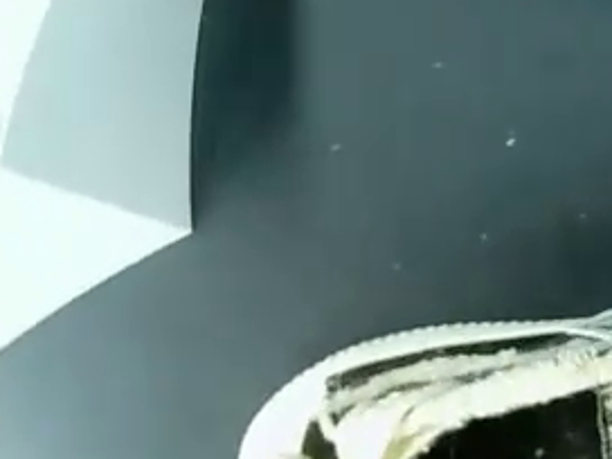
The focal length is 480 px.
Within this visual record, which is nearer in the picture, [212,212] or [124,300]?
[212,212]

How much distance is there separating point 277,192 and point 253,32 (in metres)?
0.135

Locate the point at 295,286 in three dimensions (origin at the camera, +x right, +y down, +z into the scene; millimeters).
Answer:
(-5, 29, 250)

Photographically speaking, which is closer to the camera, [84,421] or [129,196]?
[129,196]

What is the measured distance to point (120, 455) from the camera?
0.291 m

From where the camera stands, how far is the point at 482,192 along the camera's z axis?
0.710ft

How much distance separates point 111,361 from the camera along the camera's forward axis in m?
0.310

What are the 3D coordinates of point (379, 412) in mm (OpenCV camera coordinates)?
(21, 55, 136)

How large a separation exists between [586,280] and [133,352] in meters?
0.273

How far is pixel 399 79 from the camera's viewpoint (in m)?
0.256

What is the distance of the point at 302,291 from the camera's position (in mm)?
247

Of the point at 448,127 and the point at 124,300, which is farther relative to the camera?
the point at 124,300

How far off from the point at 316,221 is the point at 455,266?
79 mm

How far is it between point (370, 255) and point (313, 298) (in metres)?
0.036

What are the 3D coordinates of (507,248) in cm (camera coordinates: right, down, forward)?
(9.1, 0.7, 20.4)

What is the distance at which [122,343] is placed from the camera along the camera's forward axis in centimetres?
30.7

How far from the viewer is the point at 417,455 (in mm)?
131

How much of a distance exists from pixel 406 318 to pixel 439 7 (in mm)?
185

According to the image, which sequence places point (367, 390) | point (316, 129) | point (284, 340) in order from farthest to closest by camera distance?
point (316, 129), point (284, 340), point (367, 390)

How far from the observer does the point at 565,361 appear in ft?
0.315

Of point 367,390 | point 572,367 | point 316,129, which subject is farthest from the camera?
point 316,129

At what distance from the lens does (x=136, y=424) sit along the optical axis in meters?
0.288

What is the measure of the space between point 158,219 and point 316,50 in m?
0.135
